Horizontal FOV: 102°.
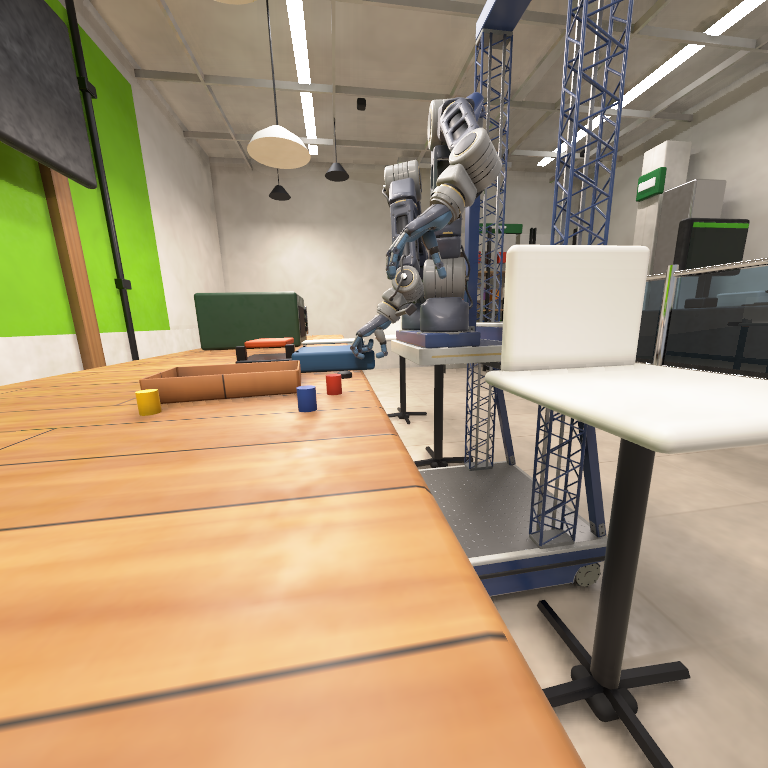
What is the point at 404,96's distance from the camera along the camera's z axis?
11.170 feet

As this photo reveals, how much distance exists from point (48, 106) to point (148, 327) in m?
1.637

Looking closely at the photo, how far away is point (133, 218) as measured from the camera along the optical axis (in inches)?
110.64

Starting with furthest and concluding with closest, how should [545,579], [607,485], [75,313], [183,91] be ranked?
[183,91] > [75,313] > [607,485] > [545,579]

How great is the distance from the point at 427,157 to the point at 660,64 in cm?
282.3

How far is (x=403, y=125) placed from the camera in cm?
415.7

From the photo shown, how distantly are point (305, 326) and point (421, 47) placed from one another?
3122 mm

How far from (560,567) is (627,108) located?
5.650 meters

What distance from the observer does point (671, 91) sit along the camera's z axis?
3656 mm

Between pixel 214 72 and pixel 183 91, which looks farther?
pixel 183 91

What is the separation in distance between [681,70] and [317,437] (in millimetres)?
5625

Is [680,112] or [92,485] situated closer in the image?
[92,485]

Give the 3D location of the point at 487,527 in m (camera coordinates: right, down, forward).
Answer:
(0.353, 0.490, 1.057)

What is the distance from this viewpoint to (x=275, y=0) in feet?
8.230

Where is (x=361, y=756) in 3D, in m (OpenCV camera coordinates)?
(-0.007, 0.113, 0.094)

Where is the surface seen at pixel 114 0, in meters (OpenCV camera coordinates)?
(-2.155, -3.066, 2.475)

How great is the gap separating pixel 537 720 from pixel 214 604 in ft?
0.454

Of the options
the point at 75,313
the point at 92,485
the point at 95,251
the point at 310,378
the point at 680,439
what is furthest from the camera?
the point at 95,251

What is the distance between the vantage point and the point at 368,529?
19.7 cm

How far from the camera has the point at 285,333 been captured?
1695 millimetres

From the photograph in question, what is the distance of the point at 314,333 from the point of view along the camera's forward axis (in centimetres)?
554.5

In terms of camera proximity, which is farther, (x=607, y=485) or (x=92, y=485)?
(x=607, y=485)

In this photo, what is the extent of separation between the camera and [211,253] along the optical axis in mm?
4693
